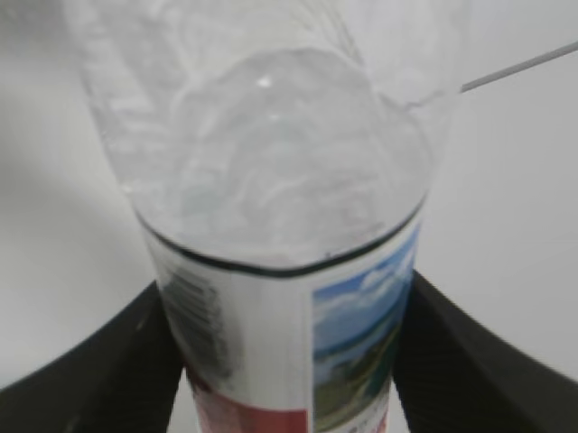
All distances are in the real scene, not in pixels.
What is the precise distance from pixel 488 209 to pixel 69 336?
26.9 cm

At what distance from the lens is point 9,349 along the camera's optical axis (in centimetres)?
19.8

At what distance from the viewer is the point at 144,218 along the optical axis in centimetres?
25.5

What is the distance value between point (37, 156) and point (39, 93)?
1.53 inches

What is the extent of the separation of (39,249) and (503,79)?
328 millimetres

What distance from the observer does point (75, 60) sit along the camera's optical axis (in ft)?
0.898

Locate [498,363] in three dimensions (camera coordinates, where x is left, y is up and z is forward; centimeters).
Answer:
(-3.4, -2.7, 7.4)

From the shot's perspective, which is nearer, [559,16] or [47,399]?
[47,399]

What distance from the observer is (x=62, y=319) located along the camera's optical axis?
221 millimetres

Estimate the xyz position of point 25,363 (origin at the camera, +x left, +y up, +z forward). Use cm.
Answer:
(12.0, -7.4, 20.2)

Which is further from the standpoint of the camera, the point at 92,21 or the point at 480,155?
the point at 480,155

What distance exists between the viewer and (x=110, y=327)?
0.087m

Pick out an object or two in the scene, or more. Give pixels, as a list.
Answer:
- labelled bottle (289, 271)

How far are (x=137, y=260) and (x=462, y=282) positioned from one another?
0.697 feet

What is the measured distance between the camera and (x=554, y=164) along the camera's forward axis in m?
0.297

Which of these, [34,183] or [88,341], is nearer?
[88,341]

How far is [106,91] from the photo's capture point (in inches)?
10.83

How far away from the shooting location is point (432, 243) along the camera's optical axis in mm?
326
